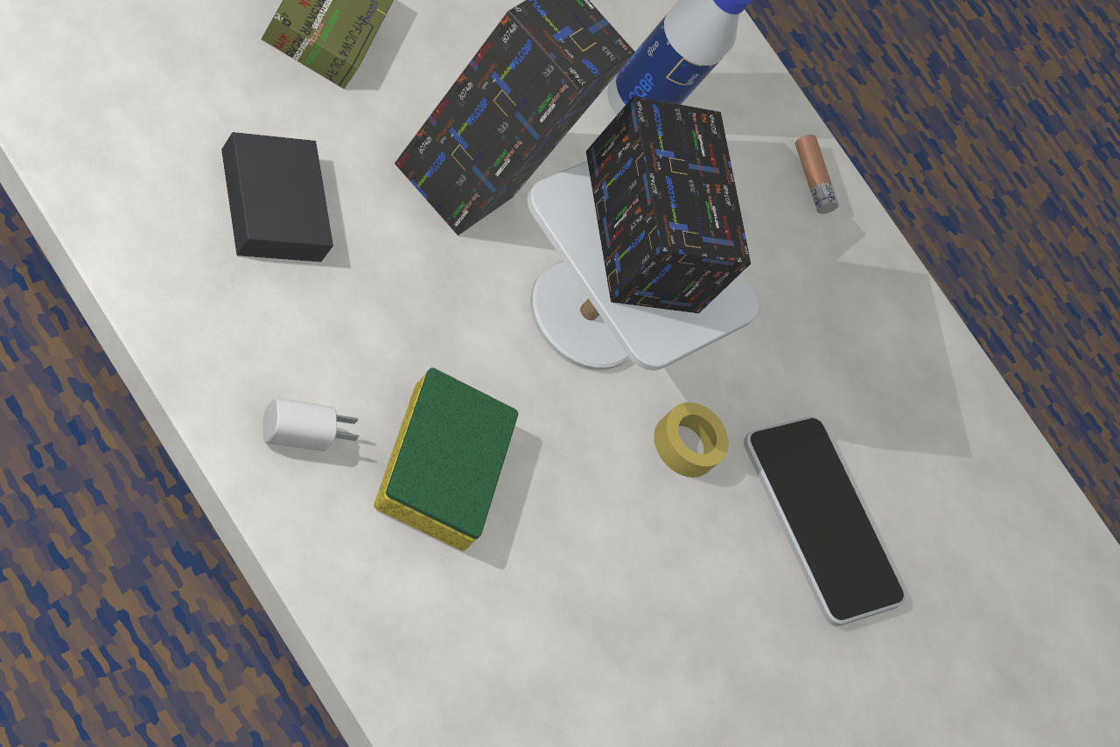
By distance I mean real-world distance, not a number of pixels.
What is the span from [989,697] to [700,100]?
1.740 ft

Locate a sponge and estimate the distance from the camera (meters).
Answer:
(446, 459), 1.519 meters

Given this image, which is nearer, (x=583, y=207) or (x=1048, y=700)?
(x=583, y=207)

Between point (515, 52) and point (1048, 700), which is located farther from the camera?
point (1048, 700)

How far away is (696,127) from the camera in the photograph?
156.7 centimetres

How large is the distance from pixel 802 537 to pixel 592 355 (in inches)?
8.05

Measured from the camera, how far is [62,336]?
2283 mm

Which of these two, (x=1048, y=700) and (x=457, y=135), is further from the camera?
(x=1048, y=700)

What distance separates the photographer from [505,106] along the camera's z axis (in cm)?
155.1

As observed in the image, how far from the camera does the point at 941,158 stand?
119.16 inches

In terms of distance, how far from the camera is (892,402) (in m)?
1.772

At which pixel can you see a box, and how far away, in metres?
(512, 107), 1.547 metres

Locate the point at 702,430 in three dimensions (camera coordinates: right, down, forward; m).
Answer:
(0.105, 0.042, 1.660)

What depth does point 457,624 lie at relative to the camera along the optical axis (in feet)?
4.902

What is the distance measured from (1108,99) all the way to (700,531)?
184.2 cm

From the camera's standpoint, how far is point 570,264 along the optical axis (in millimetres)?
1557

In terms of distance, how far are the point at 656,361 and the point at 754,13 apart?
153.0cm

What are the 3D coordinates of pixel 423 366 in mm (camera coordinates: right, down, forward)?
(-96, -5, 1580)

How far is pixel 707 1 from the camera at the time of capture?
1.686 m
